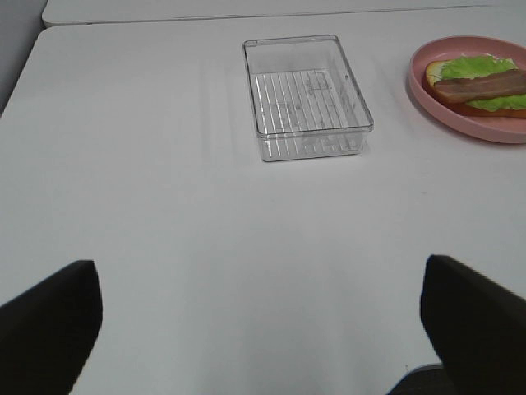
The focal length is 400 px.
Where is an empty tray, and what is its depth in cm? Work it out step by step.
Location: (306, 95)
Edge pixels: (252, 104), (359, 89)
Size in the image = √((359 − 252)² + (104 − 89)²) = 108 px
Actual size ≈ 14.3 cm
Distance = focal length × actual size ÷ size in the image = 400 × 14.3 ÷ 108 = 53.0 cm
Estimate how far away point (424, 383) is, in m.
0.334
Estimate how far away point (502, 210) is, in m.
0.440
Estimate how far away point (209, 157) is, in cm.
48.6
